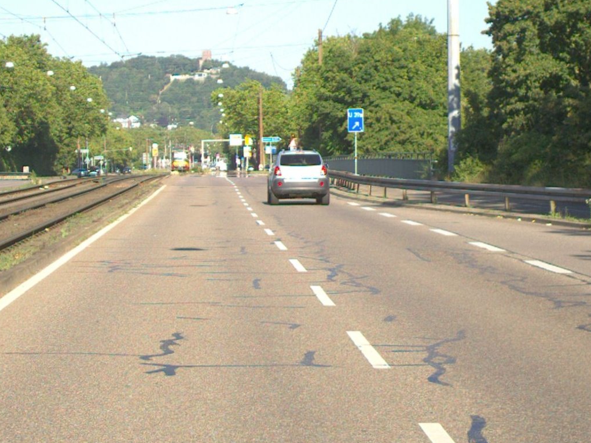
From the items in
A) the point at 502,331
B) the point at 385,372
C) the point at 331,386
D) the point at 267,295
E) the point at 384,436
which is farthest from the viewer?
the point at 267,295

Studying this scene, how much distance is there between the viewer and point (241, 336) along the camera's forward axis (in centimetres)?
1656

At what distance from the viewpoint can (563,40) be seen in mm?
67558

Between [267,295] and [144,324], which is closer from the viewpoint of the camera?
[144,324]

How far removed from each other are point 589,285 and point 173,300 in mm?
5581

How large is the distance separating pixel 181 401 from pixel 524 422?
2201mm

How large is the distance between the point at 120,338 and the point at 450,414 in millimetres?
5222

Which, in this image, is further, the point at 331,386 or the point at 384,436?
the point at 331,386

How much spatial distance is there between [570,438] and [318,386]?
2.72 metres

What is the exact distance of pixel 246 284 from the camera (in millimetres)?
23042

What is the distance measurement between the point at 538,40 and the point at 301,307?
160 ft

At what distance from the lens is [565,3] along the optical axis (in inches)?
2619

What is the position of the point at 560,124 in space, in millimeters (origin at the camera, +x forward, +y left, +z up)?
(66030, -8761, 3219)

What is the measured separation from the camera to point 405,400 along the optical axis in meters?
12.4

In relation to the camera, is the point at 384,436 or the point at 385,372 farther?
the point at 385,372

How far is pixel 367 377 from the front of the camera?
13731mm

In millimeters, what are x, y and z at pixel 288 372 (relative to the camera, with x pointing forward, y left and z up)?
(14029, 49, -1056)

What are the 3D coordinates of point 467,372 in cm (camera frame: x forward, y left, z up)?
(1412, -122, -106)

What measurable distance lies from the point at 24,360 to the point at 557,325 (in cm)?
557

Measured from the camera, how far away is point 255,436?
10.8 m

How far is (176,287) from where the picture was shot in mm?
22534

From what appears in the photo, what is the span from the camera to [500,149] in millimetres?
72924

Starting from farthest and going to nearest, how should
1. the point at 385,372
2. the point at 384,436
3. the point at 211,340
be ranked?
the point at 211,340 → the point at 385,372 → the point at 384,436
